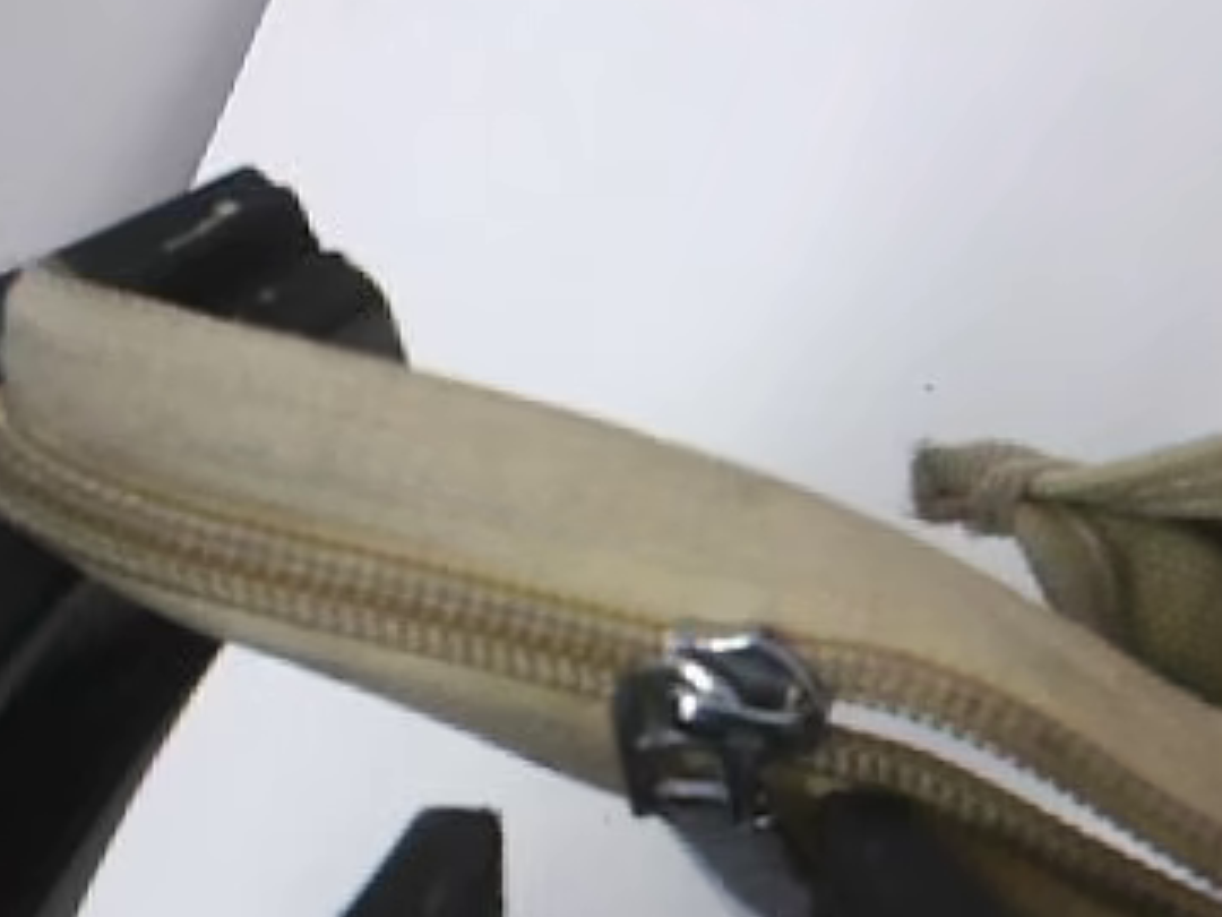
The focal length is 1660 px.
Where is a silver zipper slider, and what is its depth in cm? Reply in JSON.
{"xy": [711, 714], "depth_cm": 11.0}
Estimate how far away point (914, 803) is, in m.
0.114
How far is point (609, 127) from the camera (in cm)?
44.9
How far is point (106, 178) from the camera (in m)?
0.617
